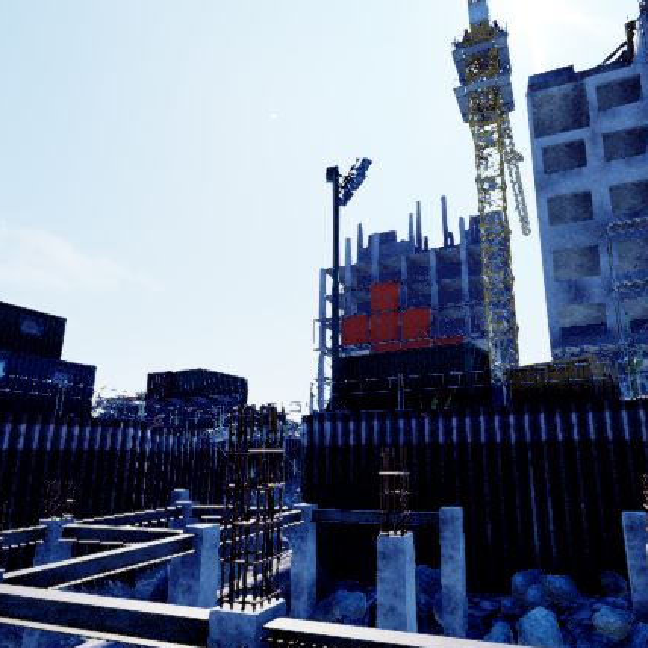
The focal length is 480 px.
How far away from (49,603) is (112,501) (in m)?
15.4

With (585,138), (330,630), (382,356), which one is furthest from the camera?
(585,138)

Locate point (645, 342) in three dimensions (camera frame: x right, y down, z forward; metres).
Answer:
(19.90, 1.20, 27.61)

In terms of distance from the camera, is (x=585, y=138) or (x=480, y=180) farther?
(x=480, y=180)

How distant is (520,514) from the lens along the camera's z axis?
1499 centimetres

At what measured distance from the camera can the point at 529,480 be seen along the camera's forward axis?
1512 cm

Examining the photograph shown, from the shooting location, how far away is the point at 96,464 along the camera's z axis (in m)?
20.6

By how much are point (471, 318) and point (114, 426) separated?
160ft

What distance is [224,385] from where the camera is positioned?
42.4m

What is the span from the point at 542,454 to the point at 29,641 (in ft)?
50.6

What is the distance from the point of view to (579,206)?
34.6 m

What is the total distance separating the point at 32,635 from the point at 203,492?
59.3 ft

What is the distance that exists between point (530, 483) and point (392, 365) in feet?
23.4

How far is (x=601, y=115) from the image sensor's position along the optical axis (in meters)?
32.2

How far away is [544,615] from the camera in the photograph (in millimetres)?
11967

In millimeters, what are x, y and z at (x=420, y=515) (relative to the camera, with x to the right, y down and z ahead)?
(3010, 5918, 14443)

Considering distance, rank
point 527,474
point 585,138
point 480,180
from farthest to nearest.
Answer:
point 480,180
point 585,138
point 527,474

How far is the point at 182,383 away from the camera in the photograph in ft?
134

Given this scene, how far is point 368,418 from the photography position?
18.4 m

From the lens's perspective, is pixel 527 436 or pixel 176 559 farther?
pixel 176 559

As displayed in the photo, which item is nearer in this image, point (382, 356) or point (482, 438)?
point (482, 438)

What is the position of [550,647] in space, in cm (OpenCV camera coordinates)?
(563, 804, 1114)

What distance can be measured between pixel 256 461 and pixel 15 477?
20.2m
